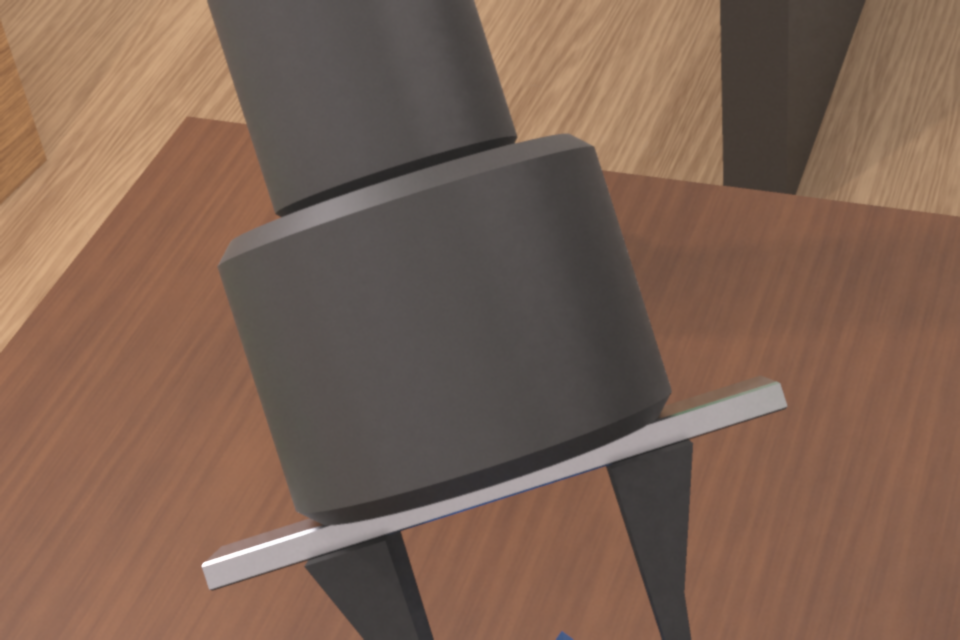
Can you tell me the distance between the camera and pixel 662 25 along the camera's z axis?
7.728ft

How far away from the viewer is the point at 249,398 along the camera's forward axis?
2.684ft

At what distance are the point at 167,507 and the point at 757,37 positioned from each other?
123.7cm

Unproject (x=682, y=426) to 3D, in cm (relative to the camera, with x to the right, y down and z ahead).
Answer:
(4.1, 2.2, 36.4)

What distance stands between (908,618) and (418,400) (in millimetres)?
405

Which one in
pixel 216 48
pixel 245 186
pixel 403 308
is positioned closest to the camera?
pixel 403 308

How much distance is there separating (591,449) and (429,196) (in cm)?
5.8

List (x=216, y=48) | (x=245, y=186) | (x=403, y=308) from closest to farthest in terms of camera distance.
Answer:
(x=403, y=308)
(x=245, y=186)
(x=216, y=48)

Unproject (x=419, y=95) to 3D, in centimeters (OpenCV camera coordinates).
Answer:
(-1.2, -4.4, 35.0)

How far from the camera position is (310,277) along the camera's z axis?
0.339 meters

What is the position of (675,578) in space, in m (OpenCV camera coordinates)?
(0.040, 0.053, 0.361)

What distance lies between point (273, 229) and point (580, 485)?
0.428 metres

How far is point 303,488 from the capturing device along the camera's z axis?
1.168 ft

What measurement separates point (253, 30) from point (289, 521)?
430 millimetres

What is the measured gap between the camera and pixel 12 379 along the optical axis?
0.845 meters

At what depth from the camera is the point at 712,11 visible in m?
2.368

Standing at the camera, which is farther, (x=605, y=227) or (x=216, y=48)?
(x=216, y=48)

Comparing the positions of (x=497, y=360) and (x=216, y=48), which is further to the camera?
(x=216, y=48)

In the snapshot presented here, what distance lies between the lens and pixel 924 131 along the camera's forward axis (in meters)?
2.122

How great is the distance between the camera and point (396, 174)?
0.350 m

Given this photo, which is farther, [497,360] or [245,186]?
[245,186]

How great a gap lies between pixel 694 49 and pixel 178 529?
165.7cm

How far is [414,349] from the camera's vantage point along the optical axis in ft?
1.098
